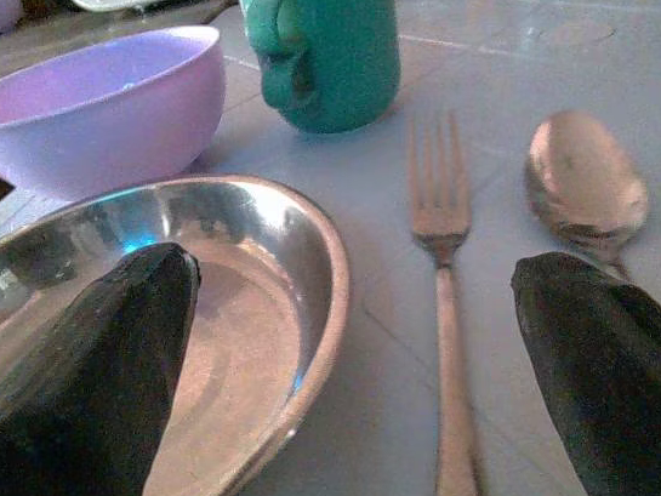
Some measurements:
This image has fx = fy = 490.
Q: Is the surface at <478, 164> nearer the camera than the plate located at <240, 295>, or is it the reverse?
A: The plate located at <240, 295>
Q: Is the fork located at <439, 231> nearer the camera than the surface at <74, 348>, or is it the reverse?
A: The surface at <74, 348>
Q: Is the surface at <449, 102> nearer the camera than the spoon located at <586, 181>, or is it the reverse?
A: The spoon located at <586, 181>
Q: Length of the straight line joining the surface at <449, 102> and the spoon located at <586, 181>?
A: 127 millimetres
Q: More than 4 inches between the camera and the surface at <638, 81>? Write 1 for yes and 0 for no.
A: 1
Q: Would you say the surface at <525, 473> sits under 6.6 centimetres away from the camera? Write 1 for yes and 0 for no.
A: 0
